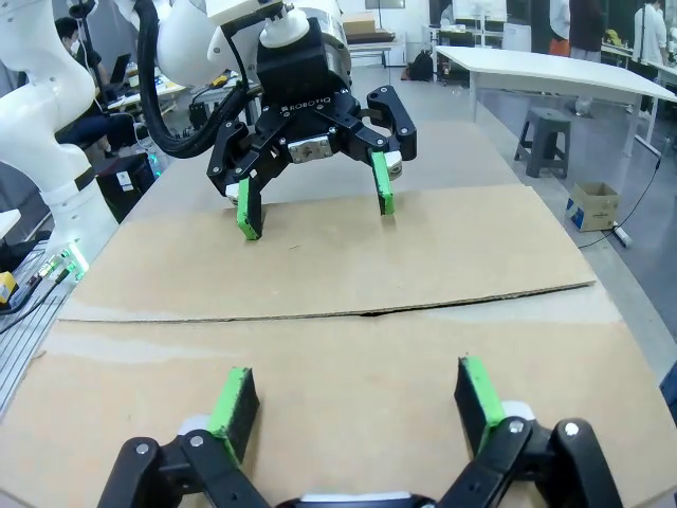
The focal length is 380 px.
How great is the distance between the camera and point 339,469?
4.82 inches

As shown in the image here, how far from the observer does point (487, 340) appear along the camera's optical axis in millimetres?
161

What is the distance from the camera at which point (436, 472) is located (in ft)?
0.386

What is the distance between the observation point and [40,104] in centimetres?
42.6

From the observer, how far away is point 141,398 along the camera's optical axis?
148 mm

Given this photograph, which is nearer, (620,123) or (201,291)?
(201,291)

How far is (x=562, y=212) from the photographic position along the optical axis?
183.8 cm

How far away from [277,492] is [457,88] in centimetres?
447.4

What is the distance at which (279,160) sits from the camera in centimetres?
28.6

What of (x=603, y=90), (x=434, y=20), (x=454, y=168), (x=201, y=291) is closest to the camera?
(x=201, y=291)

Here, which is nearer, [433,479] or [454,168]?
[433,479]

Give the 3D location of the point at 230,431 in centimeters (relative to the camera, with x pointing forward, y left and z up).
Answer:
(10.8, 3.4, -5.2)

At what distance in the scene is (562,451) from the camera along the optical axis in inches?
3.20

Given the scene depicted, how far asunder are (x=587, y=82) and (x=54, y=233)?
5.513 ft

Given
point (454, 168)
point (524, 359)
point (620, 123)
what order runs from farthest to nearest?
1. point (620, 123)
2. point (454, 168)
3. point (524, 359)

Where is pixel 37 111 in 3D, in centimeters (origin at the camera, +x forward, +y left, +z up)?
(41.9, 46.1, 23.2)

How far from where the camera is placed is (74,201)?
1.800 ft

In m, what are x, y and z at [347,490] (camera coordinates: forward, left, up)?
(0.116, -0.003, -0.078)

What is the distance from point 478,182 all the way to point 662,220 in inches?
84.64

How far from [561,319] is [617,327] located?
0.106 feet

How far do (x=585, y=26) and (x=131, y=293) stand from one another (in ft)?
14.970

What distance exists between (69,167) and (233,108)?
17.15 inches

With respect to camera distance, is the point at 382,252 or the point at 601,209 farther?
the point at 601,209
